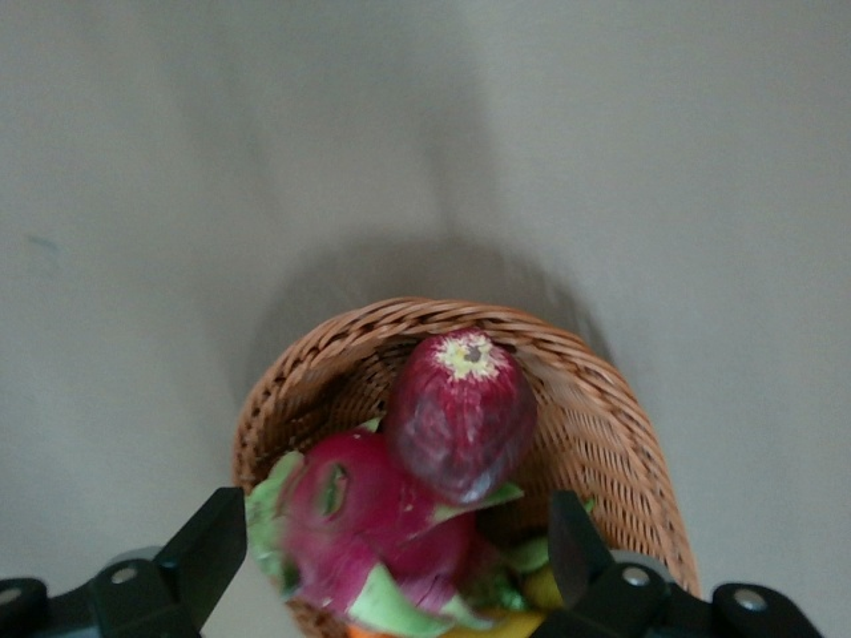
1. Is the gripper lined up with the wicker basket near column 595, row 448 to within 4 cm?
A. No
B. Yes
A
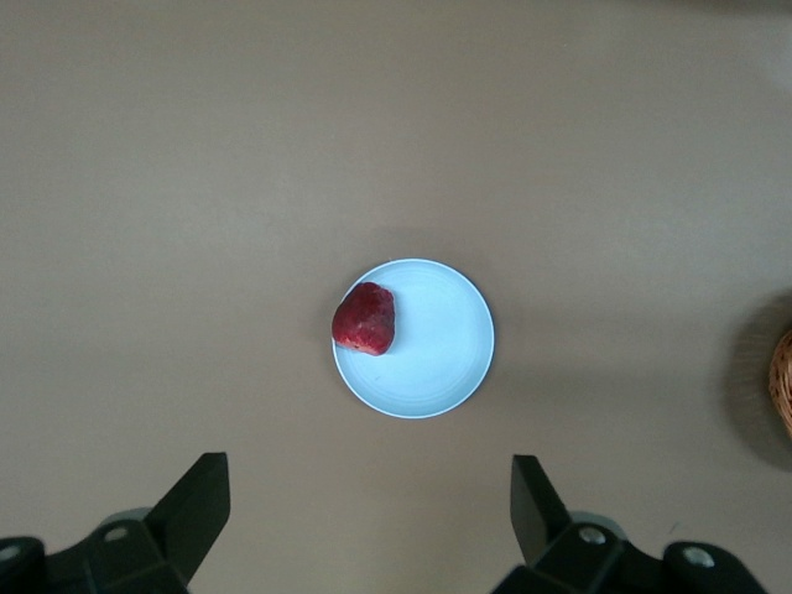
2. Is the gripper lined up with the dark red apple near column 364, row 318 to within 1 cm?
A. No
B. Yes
A
